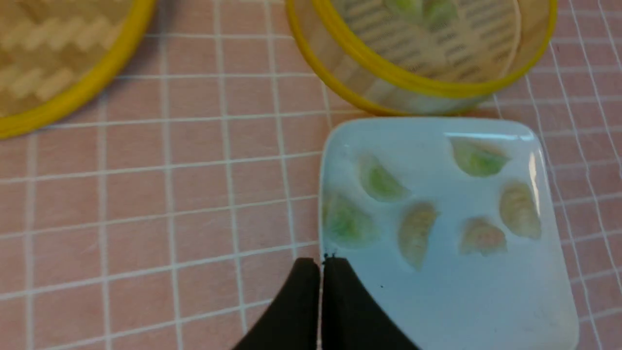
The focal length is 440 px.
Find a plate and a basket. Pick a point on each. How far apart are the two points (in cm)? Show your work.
Plate: pixel (461, 302), depth ≈ 39.6 cm
Basket: pixel (388, 87), depth ≈ 37.1 cm
Offset in the image plane ≈ 20.0 cm
Depth offset = 39.6 − 37.1 = 2.5 cm
Total distance = √(offset in the image plane² + depth offset²) = √(20.0² + 2.5²) = 20.2 cm
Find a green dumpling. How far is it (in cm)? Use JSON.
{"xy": [347, 224], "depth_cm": 35.7}
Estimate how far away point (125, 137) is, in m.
0.356
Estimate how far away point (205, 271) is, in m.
0.345
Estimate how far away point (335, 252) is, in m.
0.369
